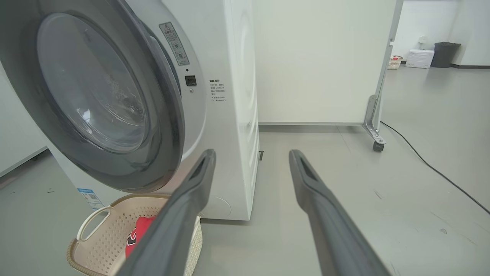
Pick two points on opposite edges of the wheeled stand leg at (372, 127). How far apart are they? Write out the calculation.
Actual span ≈ 25.2 cm
Edges: (368, 101), (377, 151)
Span in pixels = sqrt((377 - 368)^2 + (151 - 101)^2) = 51 px
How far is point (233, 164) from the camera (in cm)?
46.2
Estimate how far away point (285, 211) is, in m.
0.63
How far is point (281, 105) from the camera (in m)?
0.99
